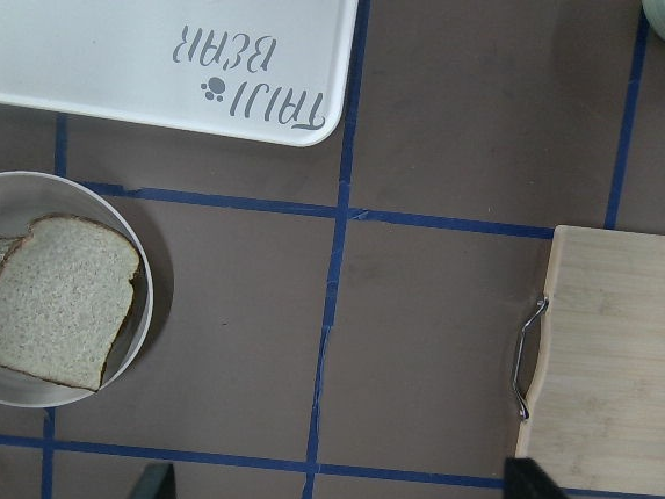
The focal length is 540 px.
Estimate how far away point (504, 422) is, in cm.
49.7
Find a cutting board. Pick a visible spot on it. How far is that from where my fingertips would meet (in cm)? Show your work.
Where the fingertips would meet: pixel (335, 472), depth ≈ 16.0 cm
Cutting board: pixel (593, 429), depth ≈ 48.3 cm
Forward = object depth − fingertip depth = 48.3 − 16.0 = 32.3 cm
Right of the fingertips ≈ 25.5 cm
Down from the fingertips ≈ 7.8 cm
Total distance = √(forward² + right² + down²) = √(32.3² + 25.5² + 7.8²) = 41.9 cm
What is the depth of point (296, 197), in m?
0.466
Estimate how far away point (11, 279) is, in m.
0.420
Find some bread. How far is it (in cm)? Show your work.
Location: (55, 308)
Edge pixels: (29, 372), (88, 221)
Size in the image = √((88 − 29)² + (372 − 221)²) = 162 px
Actual size ≈ 12.9 cm
Distance from the camera = focal length × actual size ÷ size in the image = 540 × 12.9 ÷ 162 = 43.0 cm
